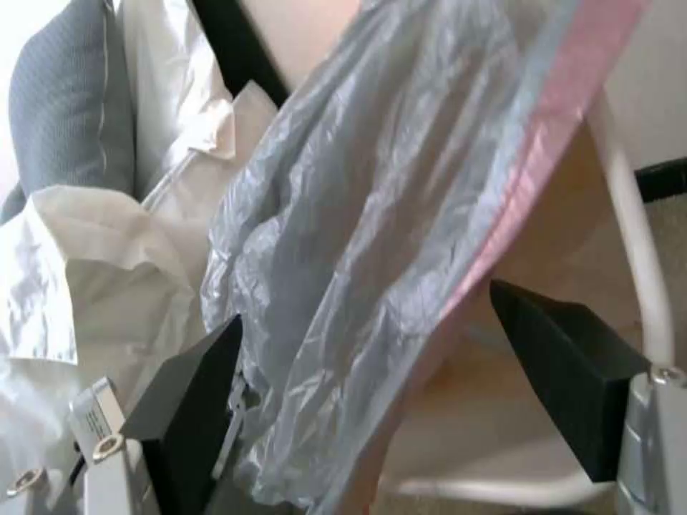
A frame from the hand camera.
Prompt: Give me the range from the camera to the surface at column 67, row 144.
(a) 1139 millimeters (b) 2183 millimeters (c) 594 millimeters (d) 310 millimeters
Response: (c)

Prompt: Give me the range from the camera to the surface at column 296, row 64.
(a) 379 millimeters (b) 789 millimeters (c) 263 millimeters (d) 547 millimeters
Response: (b)

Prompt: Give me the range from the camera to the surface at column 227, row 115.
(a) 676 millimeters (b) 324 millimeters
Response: (a)

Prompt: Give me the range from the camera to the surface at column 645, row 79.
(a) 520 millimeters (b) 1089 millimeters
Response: (a)

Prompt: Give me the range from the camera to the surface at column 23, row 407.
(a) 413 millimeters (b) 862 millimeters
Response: (a)

